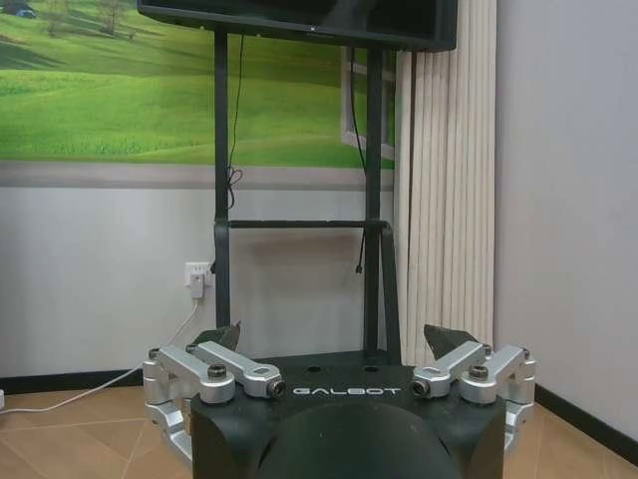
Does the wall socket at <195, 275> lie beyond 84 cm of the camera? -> yes
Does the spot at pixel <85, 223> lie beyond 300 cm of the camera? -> no
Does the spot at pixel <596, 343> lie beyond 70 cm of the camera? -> yes
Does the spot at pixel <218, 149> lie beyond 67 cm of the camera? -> yes
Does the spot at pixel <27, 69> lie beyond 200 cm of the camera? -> no
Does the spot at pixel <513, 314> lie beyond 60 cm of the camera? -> yes
